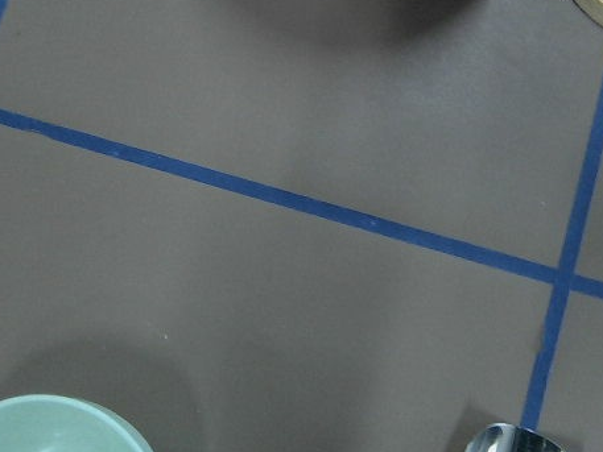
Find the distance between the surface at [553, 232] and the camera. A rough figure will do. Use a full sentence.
The image puts the surface at [553, 232] at a depth of 360 mm.
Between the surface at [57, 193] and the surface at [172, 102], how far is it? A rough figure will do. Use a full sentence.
The surface at [57, 193] lies at a distance from the surface at [172, 102] of about 93 mm.
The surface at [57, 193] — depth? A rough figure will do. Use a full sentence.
The surface at [57, 193] sits 397 mm from the camera.
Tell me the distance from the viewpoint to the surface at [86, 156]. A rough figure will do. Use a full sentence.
In this image, the depth of the surface at [86, 156] is roughly 398 mm.
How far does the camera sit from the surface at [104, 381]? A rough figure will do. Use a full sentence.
Along the camera's viewing axis, the surface at [104, 381] is 380 mm out.
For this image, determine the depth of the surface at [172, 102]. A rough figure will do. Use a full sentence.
The camera is separated from the surface at [172, 102] by 396 mm.
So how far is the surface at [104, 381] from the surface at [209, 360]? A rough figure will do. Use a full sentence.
The surface at [104, 381] and the surface at [209, 360] sit about 65 mm from each other.
